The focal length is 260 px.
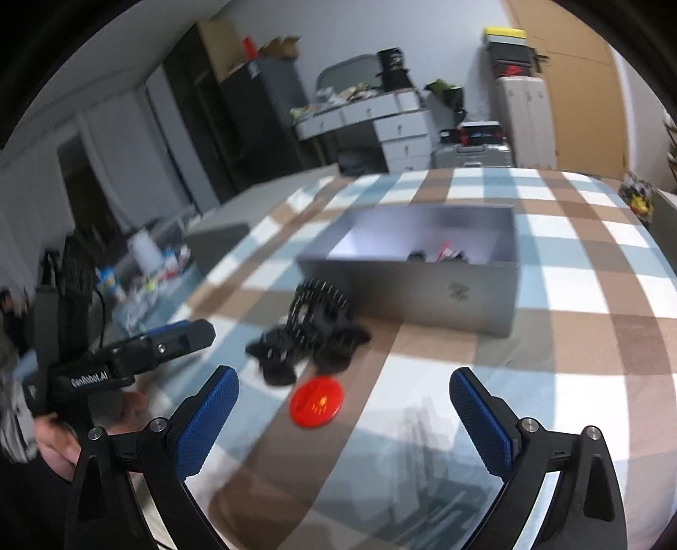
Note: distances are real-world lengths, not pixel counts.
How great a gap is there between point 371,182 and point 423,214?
39.5 cm

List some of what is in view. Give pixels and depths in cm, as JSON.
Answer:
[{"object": "red disc", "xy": [316, 401], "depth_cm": 17.2}, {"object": "box", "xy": [406, 292], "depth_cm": 18.8}, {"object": "suitcase", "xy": [470, 157], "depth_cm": 115.1}]

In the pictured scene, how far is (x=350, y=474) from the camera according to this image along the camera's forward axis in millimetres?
129

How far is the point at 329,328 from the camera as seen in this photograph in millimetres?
183

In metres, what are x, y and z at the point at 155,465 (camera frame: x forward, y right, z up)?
(0.045, -0.051, -0.046)

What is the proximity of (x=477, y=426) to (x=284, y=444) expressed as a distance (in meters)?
0.132

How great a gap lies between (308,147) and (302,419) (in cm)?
217.1

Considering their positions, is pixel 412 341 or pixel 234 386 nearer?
pixel 234 386

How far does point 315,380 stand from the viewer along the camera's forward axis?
189 millimetres

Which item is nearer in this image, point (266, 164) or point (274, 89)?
point (274, 89)

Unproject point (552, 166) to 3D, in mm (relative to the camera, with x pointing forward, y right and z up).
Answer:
(1060, 1254, 775)

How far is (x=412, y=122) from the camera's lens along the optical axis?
135.5cm

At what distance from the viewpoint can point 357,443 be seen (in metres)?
0.145

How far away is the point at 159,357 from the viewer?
121 mm

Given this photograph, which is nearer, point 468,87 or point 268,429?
point 268,429

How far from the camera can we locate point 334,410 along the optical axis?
0.532ft

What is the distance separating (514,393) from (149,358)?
220 millimetres

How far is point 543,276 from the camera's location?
0.644 ft
